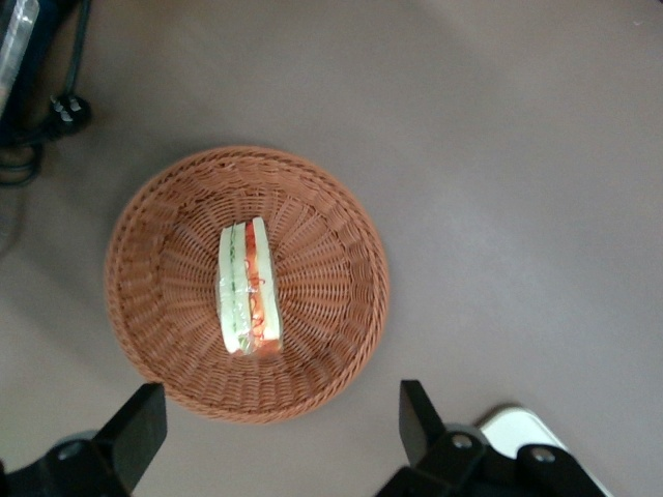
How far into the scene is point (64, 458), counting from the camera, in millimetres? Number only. 98
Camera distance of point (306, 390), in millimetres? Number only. 440
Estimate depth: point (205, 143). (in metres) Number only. 0.442
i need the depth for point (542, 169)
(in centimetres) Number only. 44.4
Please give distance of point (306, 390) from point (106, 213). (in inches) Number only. 11.8
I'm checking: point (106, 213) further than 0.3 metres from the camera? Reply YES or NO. YES
